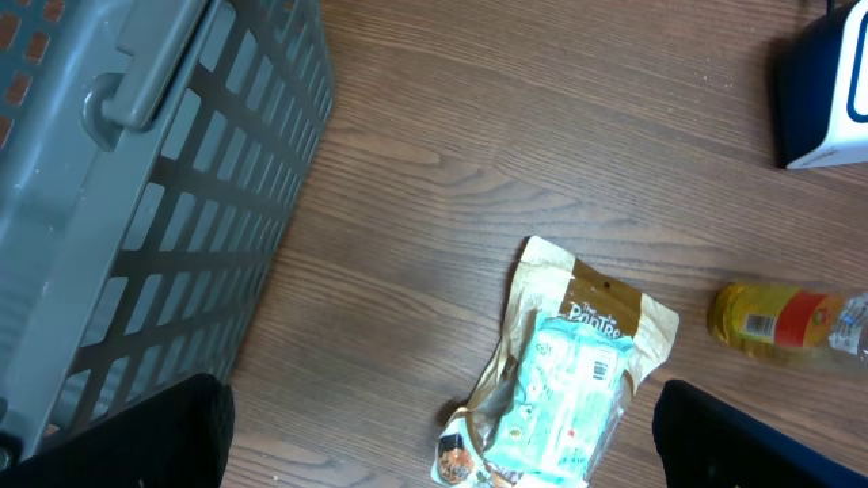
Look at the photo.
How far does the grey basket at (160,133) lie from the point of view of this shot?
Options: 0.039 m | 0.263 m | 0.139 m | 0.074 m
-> 0.139 m
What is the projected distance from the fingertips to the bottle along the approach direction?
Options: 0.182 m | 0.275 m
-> 0.182 m
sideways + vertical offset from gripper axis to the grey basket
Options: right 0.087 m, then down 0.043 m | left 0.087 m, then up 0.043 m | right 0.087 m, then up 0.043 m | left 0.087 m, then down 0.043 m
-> left 0.087 m, then up 0.043 m
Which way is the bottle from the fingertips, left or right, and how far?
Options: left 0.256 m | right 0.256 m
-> right 0.256 m
